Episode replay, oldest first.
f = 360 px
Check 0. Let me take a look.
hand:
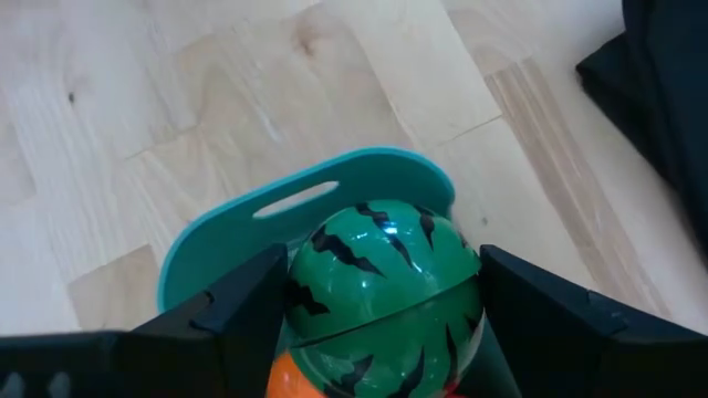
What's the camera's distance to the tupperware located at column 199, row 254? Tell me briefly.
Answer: Close to 4.4 in.
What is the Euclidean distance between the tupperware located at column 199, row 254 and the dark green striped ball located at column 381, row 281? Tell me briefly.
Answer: About 2.5 in apart.
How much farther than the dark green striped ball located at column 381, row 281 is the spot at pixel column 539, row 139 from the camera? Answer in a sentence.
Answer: That's about 3.2 in.
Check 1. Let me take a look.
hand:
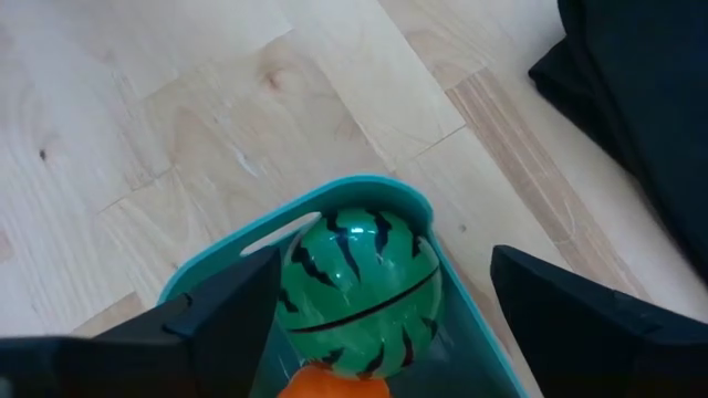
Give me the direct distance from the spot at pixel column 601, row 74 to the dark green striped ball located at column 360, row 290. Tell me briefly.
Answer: About 5.5 in.
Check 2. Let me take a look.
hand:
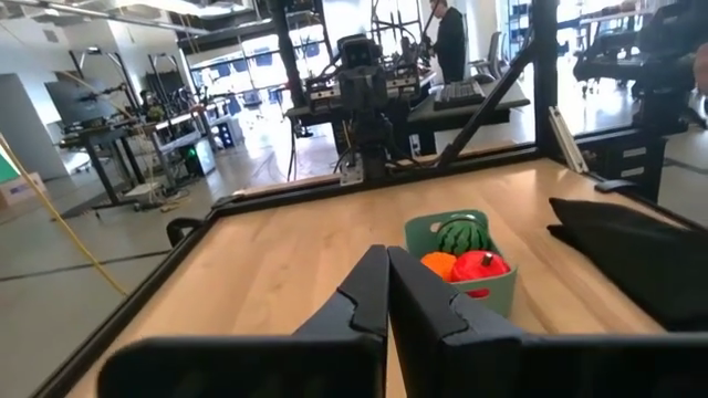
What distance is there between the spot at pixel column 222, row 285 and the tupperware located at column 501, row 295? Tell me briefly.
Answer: About 14.5 in, straight-line.
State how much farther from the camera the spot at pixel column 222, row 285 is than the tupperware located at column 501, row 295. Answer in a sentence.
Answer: The spot at pixel column 222, row 285 sits 6.8 in further back.
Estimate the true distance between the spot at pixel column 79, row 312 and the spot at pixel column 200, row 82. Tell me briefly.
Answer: Estimated: 126.5 in.
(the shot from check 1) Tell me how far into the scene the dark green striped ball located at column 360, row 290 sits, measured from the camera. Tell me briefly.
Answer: 4.0 in.
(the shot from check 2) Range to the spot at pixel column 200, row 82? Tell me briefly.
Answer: Roughly 173.2 in.
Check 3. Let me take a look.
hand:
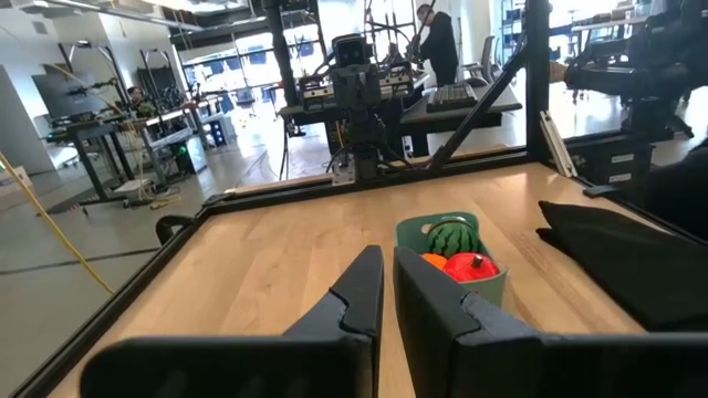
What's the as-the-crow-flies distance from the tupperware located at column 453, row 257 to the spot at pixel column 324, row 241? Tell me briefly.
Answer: Around 9.7 in.
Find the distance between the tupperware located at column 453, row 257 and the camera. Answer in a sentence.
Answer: The tupperware located at column 453, row 257 sits about 14.6 in away.
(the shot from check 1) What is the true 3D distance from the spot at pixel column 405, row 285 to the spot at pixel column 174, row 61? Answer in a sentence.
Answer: I'd say 6.5 in.
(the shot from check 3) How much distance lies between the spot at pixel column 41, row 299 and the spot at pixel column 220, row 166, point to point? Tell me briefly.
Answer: Looks like 89.1 in.
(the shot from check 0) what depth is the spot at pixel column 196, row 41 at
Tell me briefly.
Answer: Looks like 7.0 in.
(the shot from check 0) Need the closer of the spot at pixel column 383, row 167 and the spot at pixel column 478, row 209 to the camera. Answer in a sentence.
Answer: The spot at pixel column 383, row 167 is closer.
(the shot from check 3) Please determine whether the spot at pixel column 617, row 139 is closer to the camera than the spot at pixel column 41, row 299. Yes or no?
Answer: Yes
